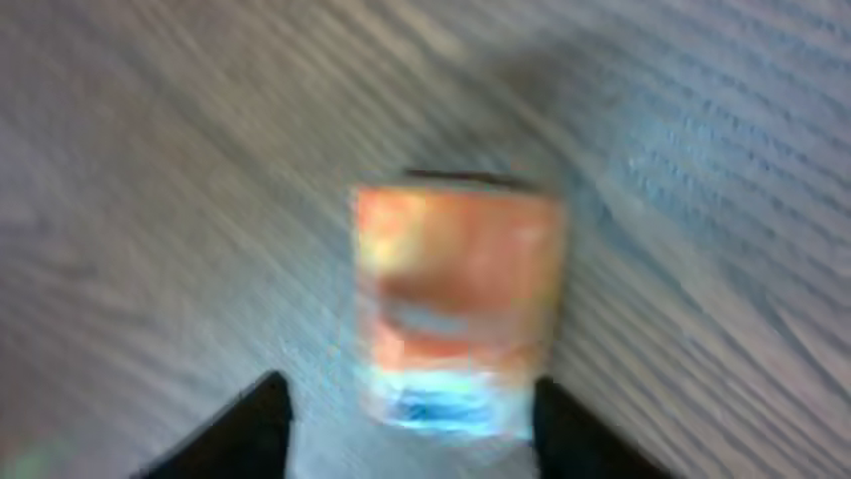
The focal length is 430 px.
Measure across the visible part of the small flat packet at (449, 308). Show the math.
Physical size ≈ 7.0 cm
Edges: (357, 308), (557, 308)
Size in pixels = 557 − 357 = 200 px
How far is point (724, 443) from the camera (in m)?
0.134
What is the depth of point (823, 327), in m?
0.122
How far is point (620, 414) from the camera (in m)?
0.141
